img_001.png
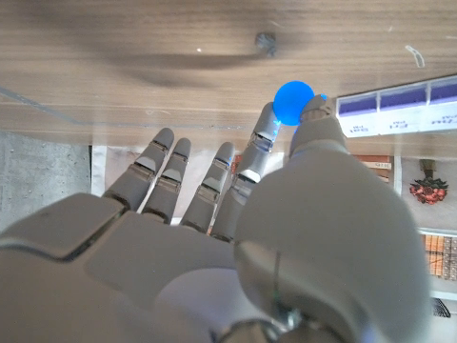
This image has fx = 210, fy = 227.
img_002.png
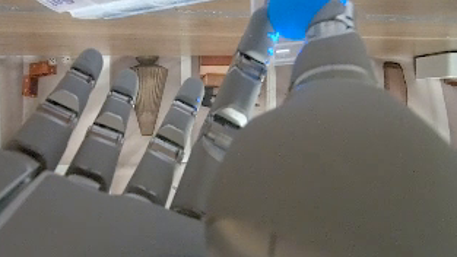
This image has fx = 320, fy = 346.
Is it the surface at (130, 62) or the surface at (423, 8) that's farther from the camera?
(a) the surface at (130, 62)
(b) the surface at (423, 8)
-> a
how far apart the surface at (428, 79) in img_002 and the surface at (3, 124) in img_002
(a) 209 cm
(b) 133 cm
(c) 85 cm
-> c
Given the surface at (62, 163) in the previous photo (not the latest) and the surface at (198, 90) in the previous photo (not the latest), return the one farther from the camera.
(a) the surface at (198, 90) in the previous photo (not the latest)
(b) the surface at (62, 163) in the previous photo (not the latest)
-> b
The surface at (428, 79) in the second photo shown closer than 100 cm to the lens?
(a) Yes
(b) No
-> a
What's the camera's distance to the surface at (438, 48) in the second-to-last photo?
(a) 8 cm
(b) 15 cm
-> b
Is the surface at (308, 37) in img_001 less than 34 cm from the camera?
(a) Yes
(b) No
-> a
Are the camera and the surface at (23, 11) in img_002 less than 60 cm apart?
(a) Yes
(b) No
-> a
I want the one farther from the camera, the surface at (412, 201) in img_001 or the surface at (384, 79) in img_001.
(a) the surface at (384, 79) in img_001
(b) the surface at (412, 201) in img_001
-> b
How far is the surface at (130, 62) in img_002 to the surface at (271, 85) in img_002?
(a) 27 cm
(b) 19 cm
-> a
